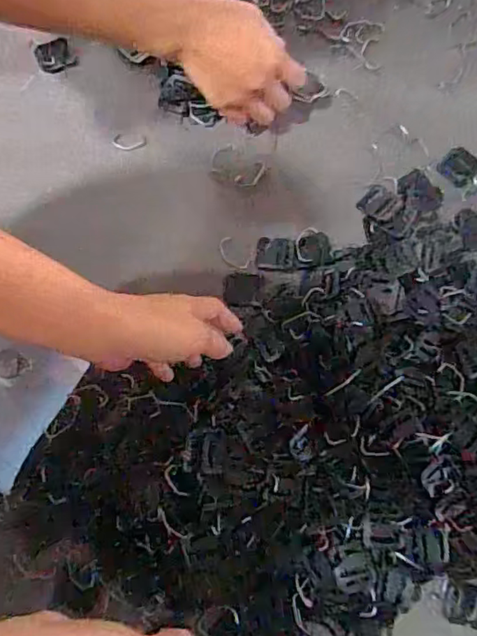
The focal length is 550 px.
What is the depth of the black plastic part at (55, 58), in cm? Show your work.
Opposite edges: (37, 64), (74, 49)
Physical span: about 4.0 cm
Apparent span = sqrt((74 - 37)^2 + (64 - 49)^2) = 40 px
Distance = focal length * physical span / apparent span = 550 * 4.0 / 40 = 55.0 cm
